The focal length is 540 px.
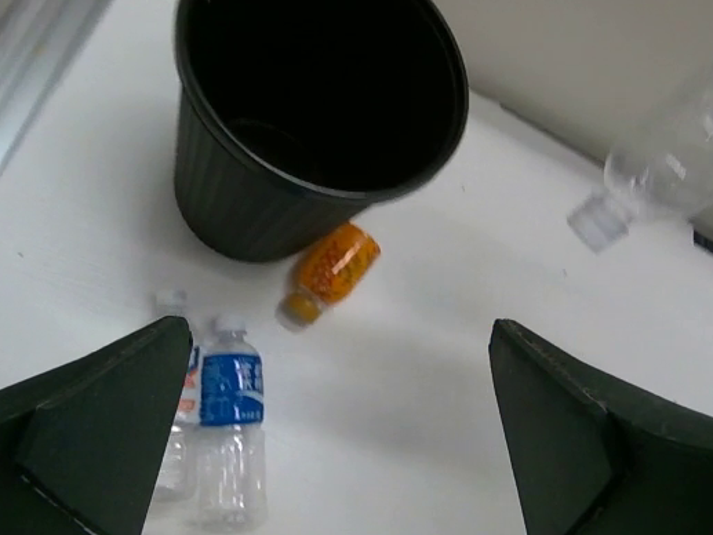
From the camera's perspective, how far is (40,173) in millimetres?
557

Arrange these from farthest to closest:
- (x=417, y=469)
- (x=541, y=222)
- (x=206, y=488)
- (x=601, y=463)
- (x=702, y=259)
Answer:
(x=702, y=259)
(x=541, y=222)
(x=417, y=469)
(x=206, y=488)
(x=601, y=463)

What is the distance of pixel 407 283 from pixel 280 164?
0.22 metres

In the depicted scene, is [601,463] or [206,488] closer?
[601,463]

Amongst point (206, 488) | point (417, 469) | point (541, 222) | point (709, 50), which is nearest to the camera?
point (206, 488)

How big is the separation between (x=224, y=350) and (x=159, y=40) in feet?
1.27

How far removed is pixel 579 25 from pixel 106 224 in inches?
24.72

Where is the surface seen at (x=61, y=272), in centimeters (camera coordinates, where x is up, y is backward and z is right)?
(-0.5, -53.9, -29.6)

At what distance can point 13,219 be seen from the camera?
1.755ft

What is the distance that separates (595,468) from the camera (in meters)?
0.08

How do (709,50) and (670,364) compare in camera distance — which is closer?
(709,50)

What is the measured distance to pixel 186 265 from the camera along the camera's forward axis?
591mm

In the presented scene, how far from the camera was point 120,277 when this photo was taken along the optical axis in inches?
22.07

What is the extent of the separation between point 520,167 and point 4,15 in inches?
27.60

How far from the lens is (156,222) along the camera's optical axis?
59.1cm

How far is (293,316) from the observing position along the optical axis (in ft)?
2.05

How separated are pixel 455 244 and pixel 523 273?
0.386ft

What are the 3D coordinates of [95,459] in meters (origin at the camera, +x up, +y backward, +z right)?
(-0.036, -0.099, -0.048)

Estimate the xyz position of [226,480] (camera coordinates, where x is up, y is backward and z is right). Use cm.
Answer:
(-21.6, -54.7, -13.1)

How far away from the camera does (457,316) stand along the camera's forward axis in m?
0.71

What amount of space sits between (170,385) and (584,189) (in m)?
0.87

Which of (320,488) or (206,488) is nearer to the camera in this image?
(206,488)

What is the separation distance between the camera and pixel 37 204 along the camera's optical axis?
54.7 centimetres
